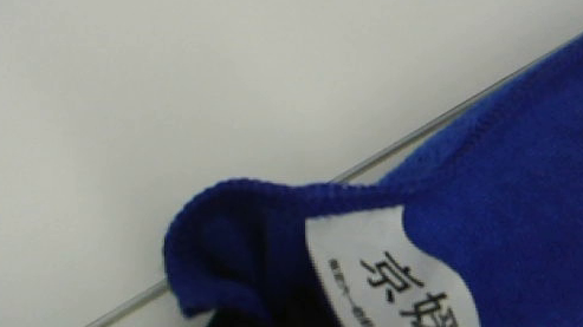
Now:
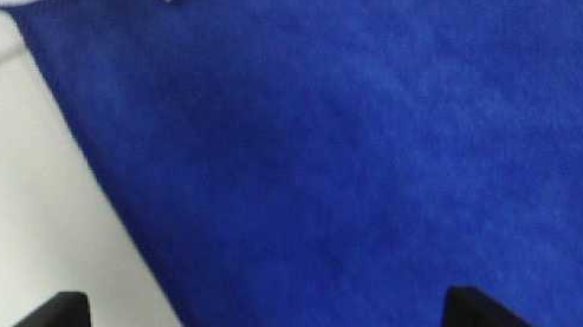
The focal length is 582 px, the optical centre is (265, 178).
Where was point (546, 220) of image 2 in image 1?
out of view
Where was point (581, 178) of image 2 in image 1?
out of view
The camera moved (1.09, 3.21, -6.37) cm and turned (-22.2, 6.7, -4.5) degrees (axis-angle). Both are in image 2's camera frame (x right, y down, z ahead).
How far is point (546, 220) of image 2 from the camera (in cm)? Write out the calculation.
Match in image 1: out of view, so can't triangulate
Estimated depth ≈ 24.4 cm
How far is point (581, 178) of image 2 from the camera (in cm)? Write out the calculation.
Match in image 1: out of view, so can't triangulate
Estimated depth ≈ 24.7 cm
